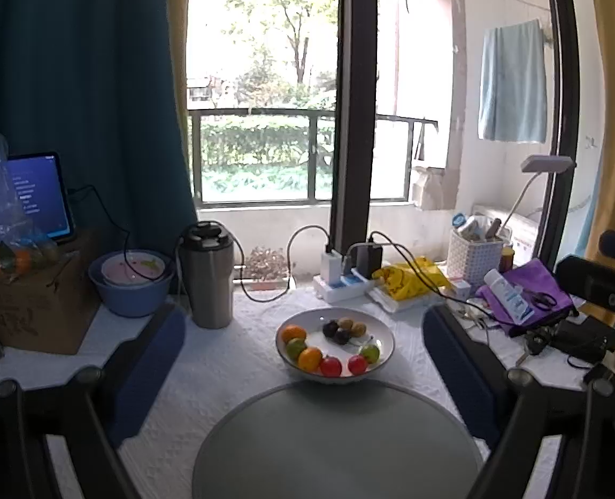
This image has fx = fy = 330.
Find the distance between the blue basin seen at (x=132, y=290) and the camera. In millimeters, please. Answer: Its depth is about 474 mm.
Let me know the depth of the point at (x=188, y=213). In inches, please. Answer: Looks like 20.9 in.
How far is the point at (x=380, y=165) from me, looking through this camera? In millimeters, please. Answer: I'd estimate 2307 mm.
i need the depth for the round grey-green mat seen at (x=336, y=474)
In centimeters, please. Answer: 28.7 cm from the camera.
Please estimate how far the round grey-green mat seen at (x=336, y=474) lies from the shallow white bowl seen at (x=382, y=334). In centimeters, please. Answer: The distance is about 24.9 cm.
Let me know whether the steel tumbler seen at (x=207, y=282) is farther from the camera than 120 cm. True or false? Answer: False
